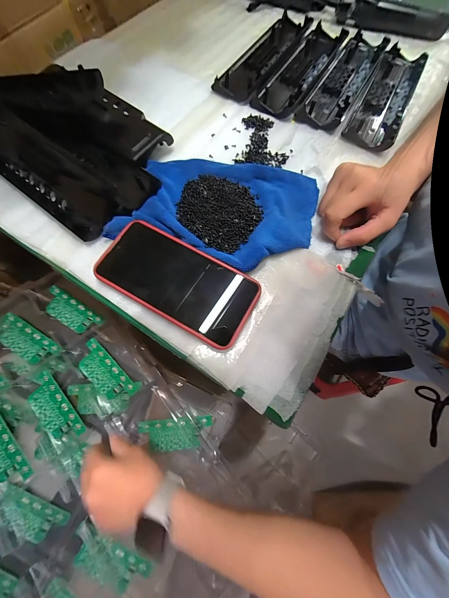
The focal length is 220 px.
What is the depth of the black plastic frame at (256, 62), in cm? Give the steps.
Edges: (224, 97), (307, 16)
Real span ≈ 19.7 cm
Span in pixels = √((307 - 224)² + (97 - 16)²) = 116 px
Depth = focal length · real span / span in pixels = 220 · 19.7 / 116 = 37.4 cm
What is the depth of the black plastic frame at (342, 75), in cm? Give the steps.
Edges: (385, 38), (318, 129)
Real span ≈ 18.2 cm
Span in pixels = √((385 - 318)² + (129 - 38)²) = 113 px
Depth = focal length · real span / span in pixels = 220 · 18.2 / 113 = 35.4 cm
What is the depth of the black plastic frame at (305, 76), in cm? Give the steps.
Edges: (342, 28), (267, 114)
Real span ≈ 18.7 cm
Span in pixels = √((342 - 267)² + (114 - 28)²) = 114 px
Depth = focal length · real span / span in pixels = 220 · 18.7 / 114 = 36.1 cm
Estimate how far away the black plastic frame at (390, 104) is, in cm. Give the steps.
Edges: (425, 52), (375, 153)
Real span ≈ 17.1 cm
Span in pixels = √((425 - 375)² + (153 - 52)²) = 113 px
Depth = focal length · real span / span in pixels = 220 · 17.1 / 113 = 33.3 cm
